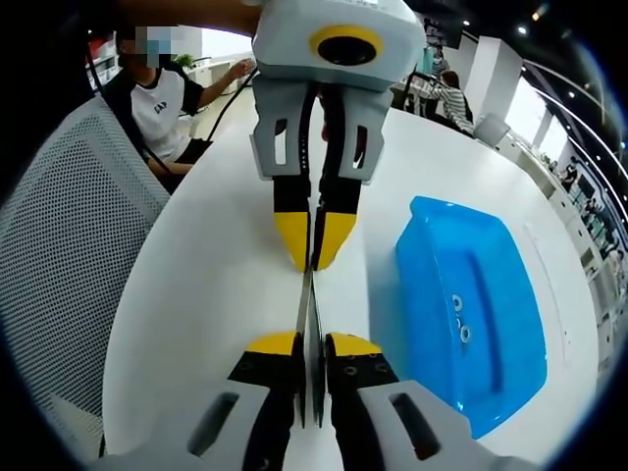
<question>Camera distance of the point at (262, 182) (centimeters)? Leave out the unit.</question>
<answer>21.1</answer>
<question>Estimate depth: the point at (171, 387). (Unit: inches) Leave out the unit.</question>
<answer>3.3</answer>
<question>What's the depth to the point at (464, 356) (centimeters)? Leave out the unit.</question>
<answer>11.3</answer>
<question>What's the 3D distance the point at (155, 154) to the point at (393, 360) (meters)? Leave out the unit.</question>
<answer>0.879</answer>
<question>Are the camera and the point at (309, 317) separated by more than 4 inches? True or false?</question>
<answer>true</answer>
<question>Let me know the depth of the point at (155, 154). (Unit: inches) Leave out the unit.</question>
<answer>21.8</answer>
